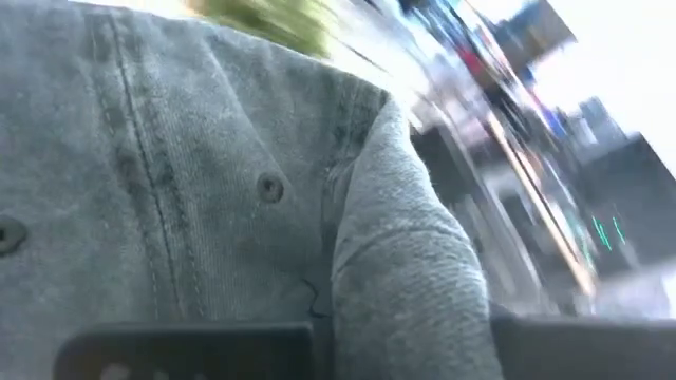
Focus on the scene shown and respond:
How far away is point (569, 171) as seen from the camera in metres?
2.745

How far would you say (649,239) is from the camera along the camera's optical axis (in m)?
2.551

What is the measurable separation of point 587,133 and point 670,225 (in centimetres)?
86.5

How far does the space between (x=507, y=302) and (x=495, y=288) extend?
11.9 centimetres

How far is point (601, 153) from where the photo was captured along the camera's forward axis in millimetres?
2637

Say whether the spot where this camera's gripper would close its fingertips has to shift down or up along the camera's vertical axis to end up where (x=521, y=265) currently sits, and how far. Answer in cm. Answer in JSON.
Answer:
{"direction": "down", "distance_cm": 49.8}

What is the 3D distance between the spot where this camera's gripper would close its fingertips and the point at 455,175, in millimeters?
2221

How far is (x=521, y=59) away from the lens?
113.24 inches

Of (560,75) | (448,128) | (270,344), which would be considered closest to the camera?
(270,344)

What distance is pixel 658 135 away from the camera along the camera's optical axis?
2500 millimetres

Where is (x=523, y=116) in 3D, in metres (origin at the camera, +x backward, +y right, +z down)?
(-2.893, 1.581, -0.641)

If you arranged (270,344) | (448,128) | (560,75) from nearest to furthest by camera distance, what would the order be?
1. (270,344)
2. (448,128)
3. (560,75)

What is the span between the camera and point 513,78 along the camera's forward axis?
294.6cm

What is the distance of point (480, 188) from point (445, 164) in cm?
27.4

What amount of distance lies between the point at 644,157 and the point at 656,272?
0.876m

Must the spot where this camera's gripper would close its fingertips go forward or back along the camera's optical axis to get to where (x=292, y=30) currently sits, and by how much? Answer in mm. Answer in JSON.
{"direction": "forward", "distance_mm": 229}

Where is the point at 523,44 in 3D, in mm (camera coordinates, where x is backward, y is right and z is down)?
(-2833, 1552, -1227)

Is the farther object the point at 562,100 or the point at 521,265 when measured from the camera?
the point at 562,100

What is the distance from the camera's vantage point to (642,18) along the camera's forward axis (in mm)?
2426

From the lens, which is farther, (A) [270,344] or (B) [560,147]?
(B) [560,147]

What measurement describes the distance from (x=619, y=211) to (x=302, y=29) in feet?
10.432

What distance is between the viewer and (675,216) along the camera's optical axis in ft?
8.111

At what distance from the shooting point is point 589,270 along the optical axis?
216.7 cm

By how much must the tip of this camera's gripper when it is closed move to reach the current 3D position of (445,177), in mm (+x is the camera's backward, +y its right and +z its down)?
(-2131, 696, -112)

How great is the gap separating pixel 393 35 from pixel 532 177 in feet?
8.140

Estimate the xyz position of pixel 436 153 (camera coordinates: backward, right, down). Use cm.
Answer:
(-227.4, 66.1, -25.6)

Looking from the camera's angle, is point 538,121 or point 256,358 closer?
point 256,358
